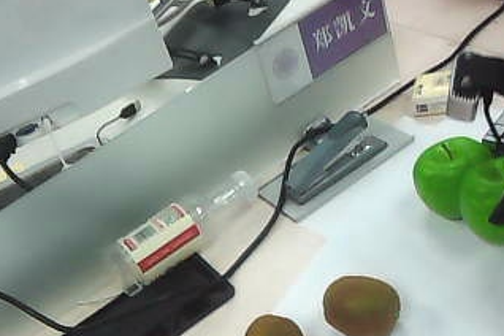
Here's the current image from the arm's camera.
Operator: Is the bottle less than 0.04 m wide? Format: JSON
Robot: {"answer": false}
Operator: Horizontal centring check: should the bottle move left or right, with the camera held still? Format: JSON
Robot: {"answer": "right"}
